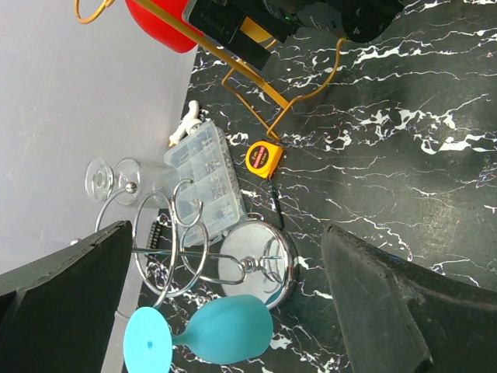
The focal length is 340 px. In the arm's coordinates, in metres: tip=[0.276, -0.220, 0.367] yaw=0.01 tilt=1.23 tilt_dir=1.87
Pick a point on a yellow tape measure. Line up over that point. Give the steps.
Yellow tape measure: at (265, 153)
Where the gripper would land: (404, 258)
Error right in the picture: about -0.188 m
Error up in the picture: about 0.175 m
Picture right, in the arm's axes = (cos(yaw), sin(yaw)) = (cos(0.01), sin(0.01)) = (1.000, 0.010)
Picture up, in the arm's axes = (-sin(yaw), cos(yaw)) = (-0.010, 1.000)
Move = error right * picture right + error up * picture up = -0.188 * (1.000, 0.010) + 0.175 * (-0.010, 1.000) = (-0.190, 0.173) m
Goal = tip + move = (0.276, -0.220) + (-0.190, 0.173) = (0.086, -0.047) m
Length of the move = sqrt((-0.190)^2 + 0.173^2) = 0.257 m
Lined up before moving (within 0.02 m)? 0.257 >= 0.02, so no
